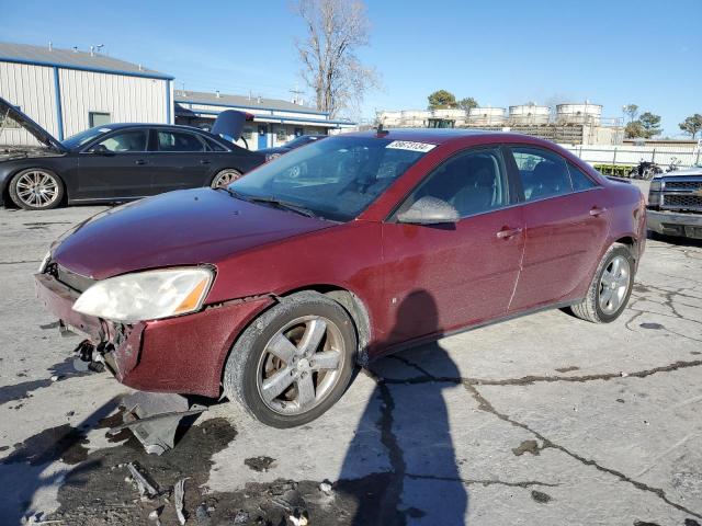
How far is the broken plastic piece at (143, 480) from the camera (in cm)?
245.5
